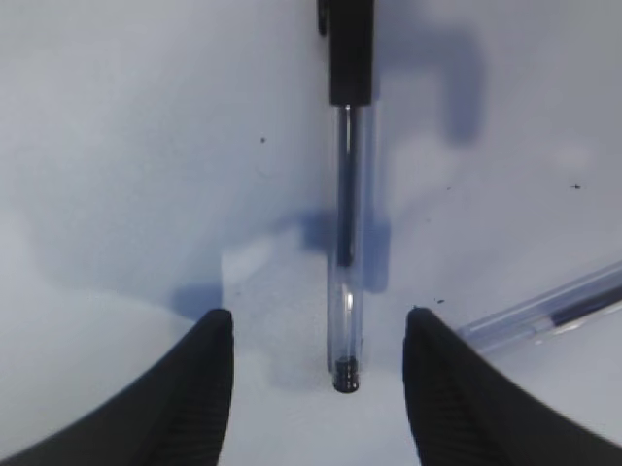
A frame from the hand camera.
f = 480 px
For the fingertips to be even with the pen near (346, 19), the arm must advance 0.8 in.
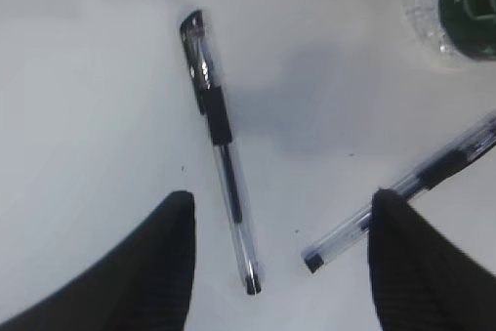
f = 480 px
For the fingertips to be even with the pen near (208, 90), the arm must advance 4.8 in.
